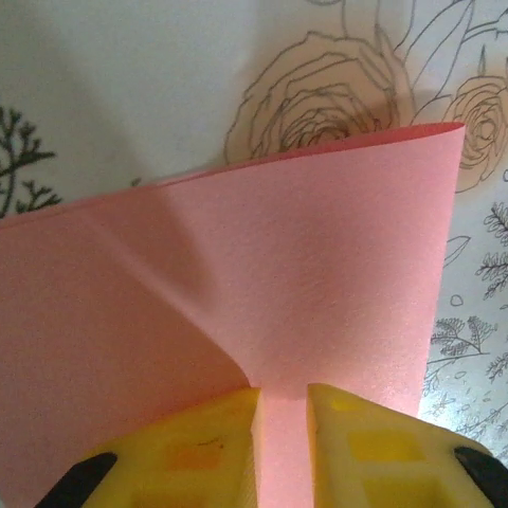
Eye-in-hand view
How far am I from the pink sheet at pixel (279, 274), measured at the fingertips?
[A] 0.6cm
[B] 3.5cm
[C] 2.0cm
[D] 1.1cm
[B] 3.5cm
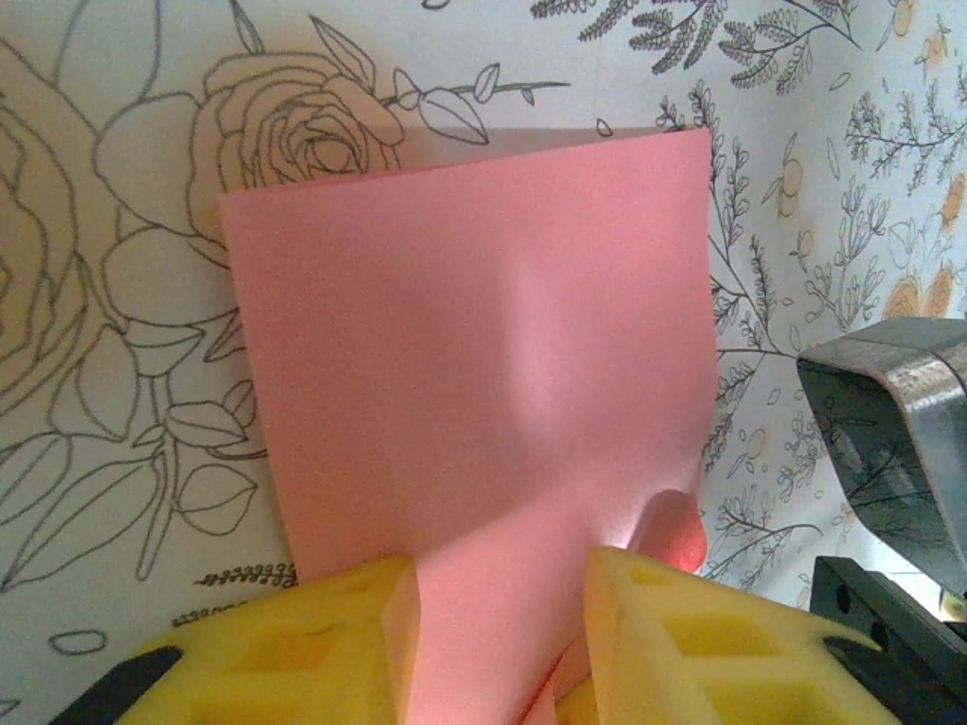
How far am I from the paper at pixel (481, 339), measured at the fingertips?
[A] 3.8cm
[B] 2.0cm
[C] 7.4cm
[A] 3.8cm
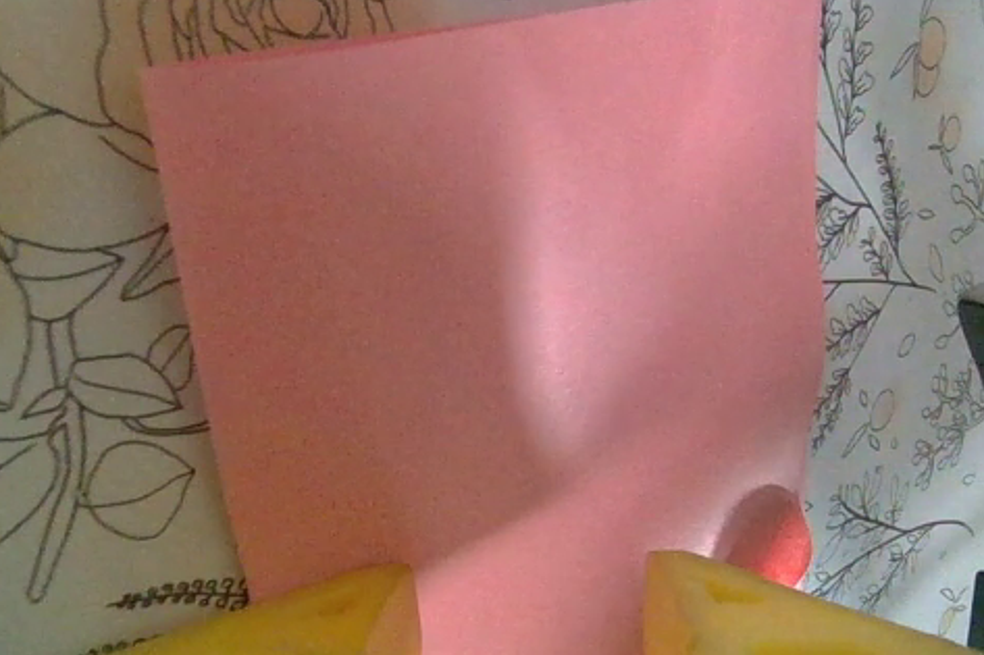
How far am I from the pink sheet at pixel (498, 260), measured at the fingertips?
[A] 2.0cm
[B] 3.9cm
[B] 3.9cm
